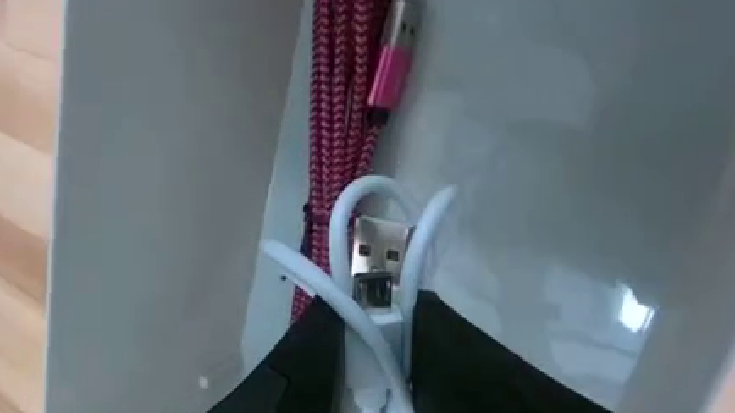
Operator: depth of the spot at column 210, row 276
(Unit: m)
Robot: 0.19 meters
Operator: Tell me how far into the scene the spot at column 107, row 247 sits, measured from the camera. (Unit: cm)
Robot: 15 centimeters
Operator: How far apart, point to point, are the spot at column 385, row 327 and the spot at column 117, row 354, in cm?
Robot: 11 centimeters
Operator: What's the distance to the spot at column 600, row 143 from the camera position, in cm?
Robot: 14 centimeters
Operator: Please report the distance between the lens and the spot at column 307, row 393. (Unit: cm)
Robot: 6 centimeters
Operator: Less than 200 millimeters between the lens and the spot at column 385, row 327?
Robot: yes
